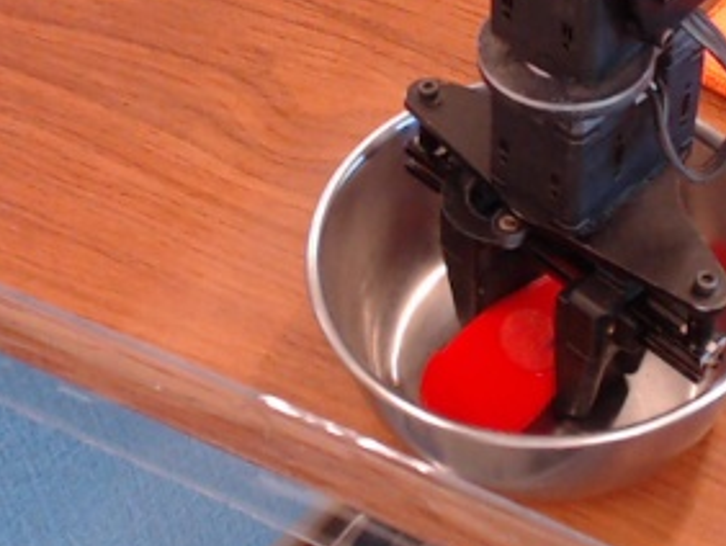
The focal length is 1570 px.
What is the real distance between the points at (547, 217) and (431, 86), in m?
0.055
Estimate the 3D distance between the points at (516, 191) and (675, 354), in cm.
5.4
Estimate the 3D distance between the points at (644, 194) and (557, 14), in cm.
6.9
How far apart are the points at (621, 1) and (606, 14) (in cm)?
0.5
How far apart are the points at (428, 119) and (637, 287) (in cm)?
7.1
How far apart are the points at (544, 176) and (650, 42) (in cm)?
4.7
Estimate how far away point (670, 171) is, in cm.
38.3
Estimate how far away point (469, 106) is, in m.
0.397
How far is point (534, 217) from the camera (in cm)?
37.1
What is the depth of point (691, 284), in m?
0.357
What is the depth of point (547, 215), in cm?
36.7
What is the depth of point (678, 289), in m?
0.356
